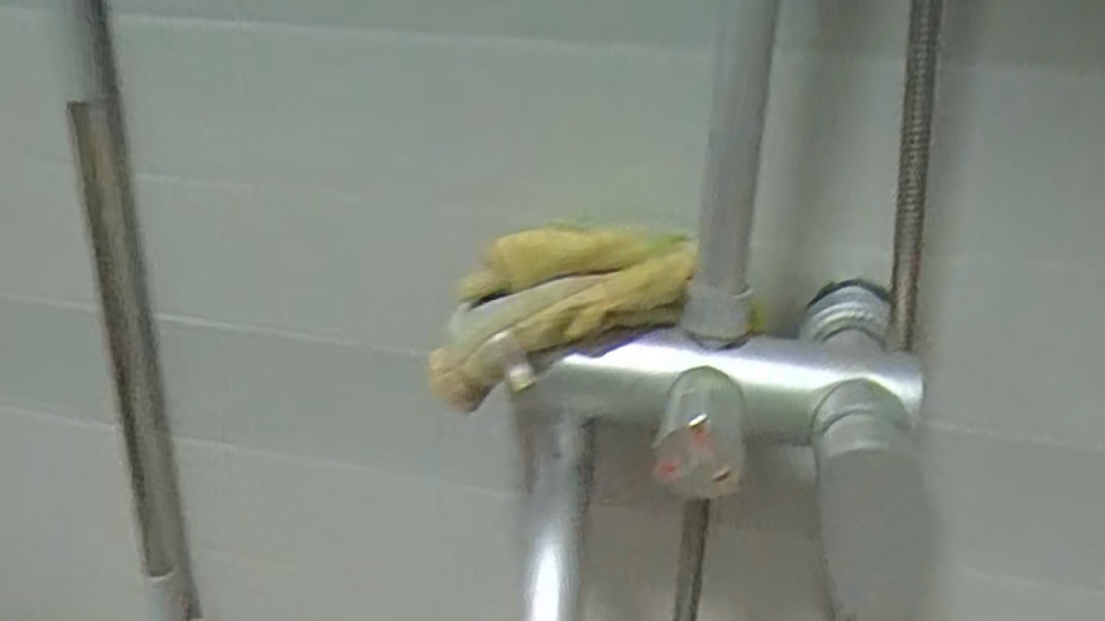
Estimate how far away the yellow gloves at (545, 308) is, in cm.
44.2
